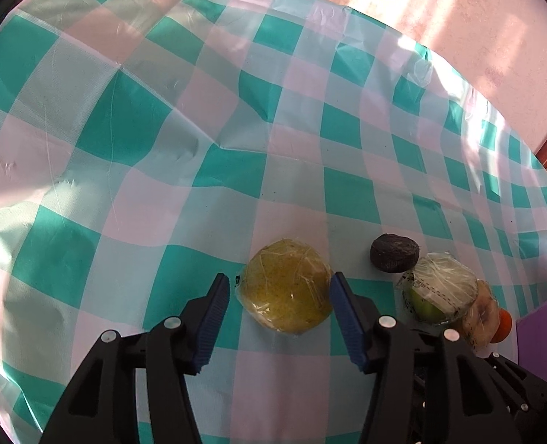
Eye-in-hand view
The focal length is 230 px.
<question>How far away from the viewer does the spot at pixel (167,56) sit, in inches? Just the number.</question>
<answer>5.3</answer>
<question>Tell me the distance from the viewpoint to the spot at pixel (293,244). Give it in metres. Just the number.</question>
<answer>0.139</answer>
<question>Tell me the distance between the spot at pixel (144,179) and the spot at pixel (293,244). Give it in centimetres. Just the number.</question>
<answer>12.1</answer>
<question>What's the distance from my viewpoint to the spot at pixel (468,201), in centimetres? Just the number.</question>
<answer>26.4</answer>
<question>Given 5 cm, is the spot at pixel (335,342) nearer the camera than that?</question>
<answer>No.</answer>
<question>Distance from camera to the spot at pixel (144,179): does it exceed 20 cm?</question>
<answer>No.</answer>
